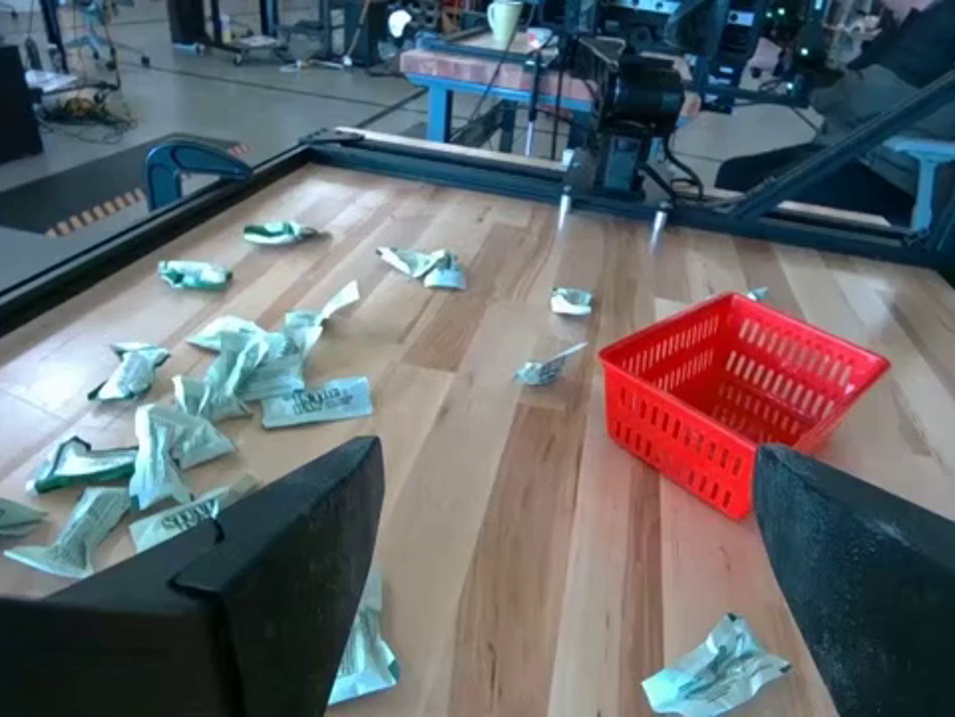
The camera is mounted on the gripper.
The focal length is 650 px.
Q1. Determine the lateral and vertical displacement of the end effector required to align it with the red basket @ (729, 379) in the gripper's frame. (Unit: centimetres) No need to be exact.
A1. Move the gripper 14 cm right and 11 cm down.

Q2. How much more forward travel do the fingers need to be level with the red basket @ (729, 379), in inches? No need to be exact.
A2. Around 13 in forward.

